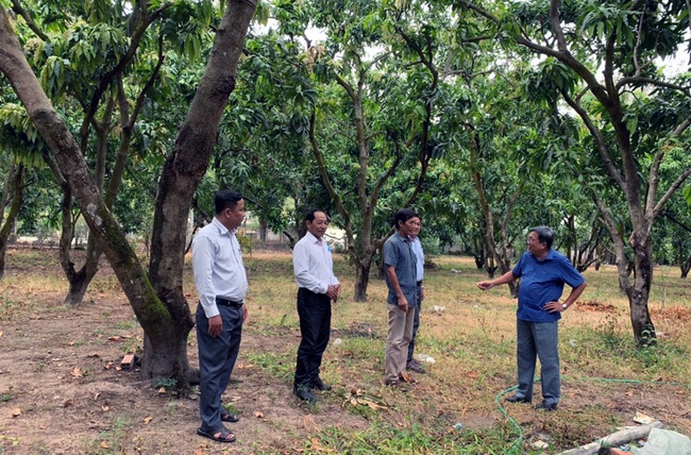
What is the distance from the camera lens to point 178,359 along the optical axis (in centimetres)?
450

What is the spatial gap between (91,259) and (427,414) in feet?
21.6

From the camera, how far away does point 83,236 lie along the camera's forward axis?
133 ft

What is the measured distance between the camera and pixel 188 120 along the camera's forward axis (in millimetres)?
4293

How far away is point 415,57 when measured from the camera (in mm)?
8977

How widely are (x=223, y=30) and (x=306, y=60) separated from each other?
330 centimetres

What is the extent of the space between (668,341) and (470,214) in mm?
7126

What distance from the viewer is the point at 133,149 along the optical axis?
7.79 m

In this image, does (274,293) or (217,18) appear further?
(274,293)

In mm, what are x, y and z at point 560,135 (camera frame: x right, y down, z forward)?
(3137, -1340, 7520)

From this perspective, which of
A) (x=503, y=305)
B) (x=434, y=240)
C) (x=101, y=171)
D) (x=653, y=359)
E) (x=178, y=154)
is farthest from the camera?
(x=434, y=240)

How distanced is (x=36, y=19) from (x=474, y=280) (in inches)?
682

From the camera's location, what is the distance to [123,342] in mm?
6402

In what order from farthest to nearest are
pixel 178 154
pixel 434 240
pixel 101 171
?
pixel 434 240 > pixel 101 171 > pixel 178 154

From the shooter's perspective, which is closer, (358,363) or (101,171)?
(358,363)

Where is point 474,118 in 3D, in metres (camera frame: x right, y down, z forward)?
(2.42, -2.05, 9.69)

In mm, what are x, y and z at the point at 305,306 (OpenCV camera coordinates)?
(-360, 715, 4656)

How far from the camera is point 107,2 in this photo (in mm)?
5957

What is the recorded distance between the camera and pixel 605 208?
26.5 feet

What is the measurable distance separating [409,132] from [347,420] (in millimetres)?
6490

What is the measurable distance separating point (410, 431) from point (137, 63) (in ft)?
17.1

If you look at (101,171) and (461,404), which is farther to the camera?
(101,171)

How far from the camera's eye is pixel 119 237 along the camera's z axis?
4.36 m
